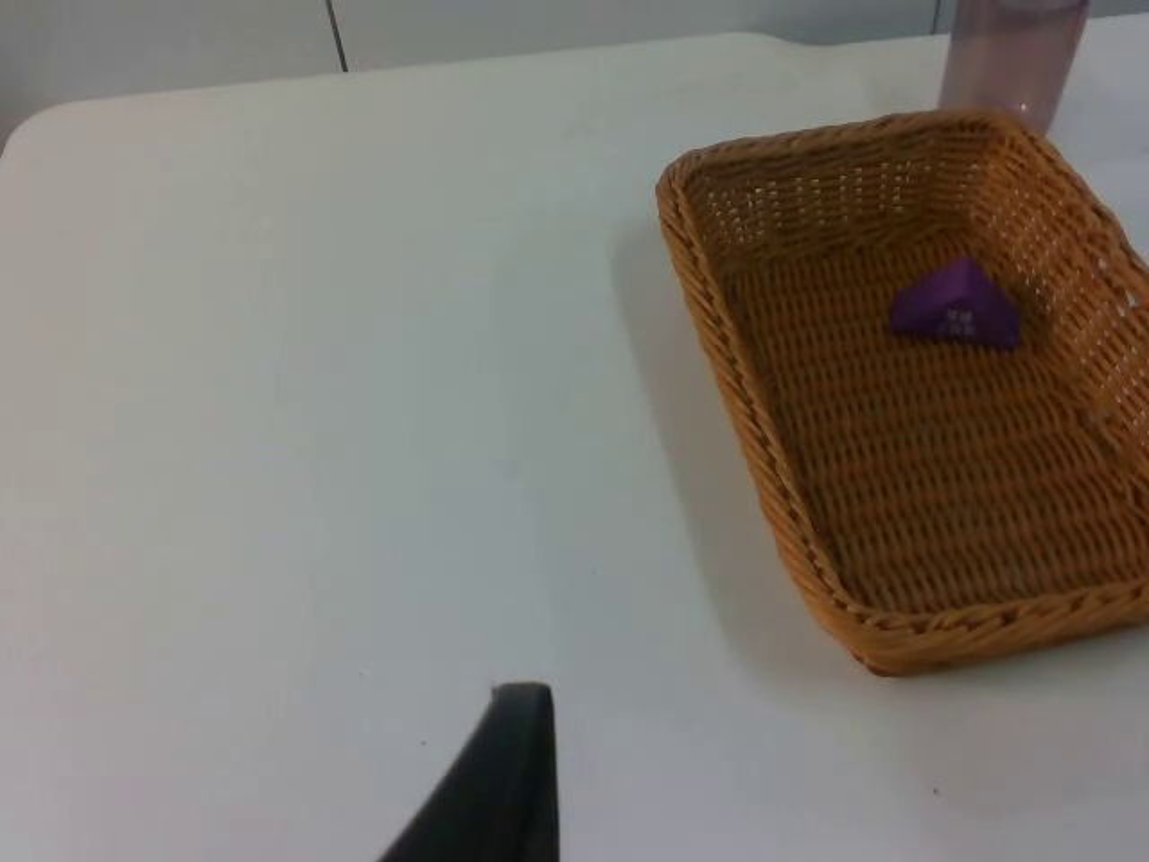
Q: What is the distance between the camera and the block seen at 956,306?
A) 53.4 centimeters
B) 87.8 centimeters
C) 32.4 centimeters
D) 144.5 centimeters
A: A) 53.4 centimeters
Q: Report the depth value at the basket seen at 754,451.
A) 17.0 centimeters
B) 72.0 centimeters
C) 27.5 centimeters
D) 44.5 centimeters
A: D) 44.5 centimeters
Q: I'm curious how wide the block seen at 956,306 is.
A) 19.0 centimeters
B) 10.2 centimeters
C) 5.5 centimeters
D) 2.9 centimeters
A: C) 5.5 centimeters
